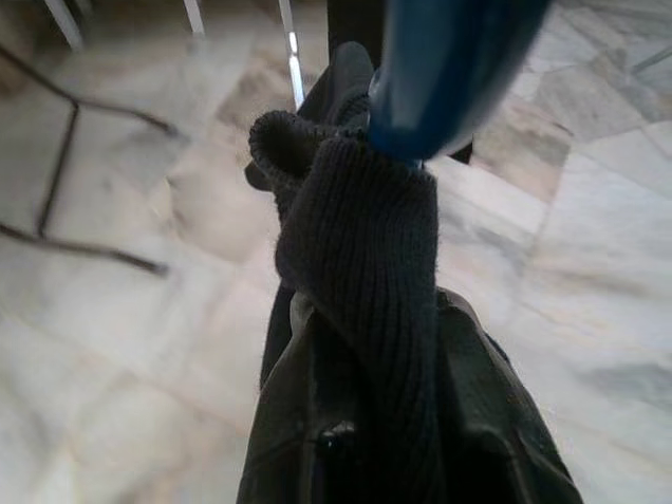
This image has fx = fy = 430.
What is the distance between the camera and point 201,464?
28.9 inches
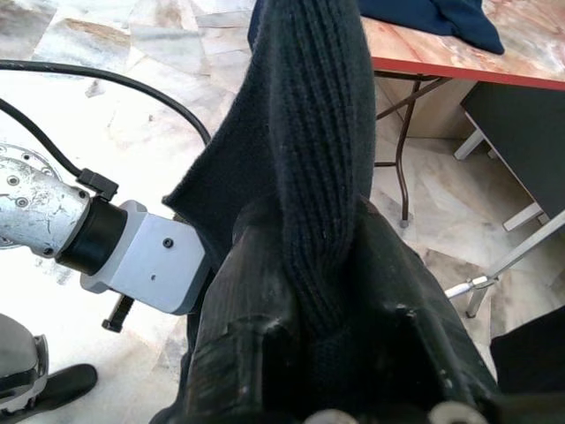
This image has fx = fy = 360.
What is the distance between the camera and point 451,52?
24.7 inches
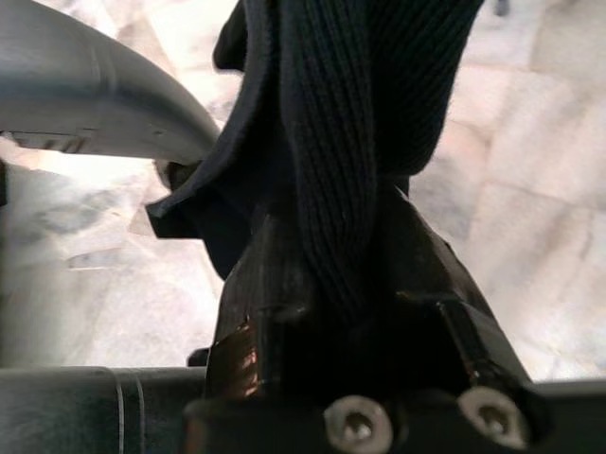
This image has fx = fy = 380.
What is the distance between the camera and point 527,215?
29.3 inches
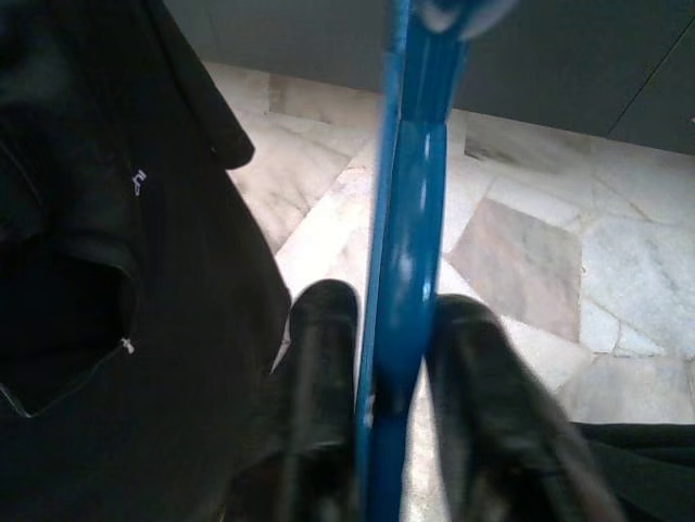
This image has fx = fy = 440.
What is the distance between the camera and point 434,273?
3.3 inches
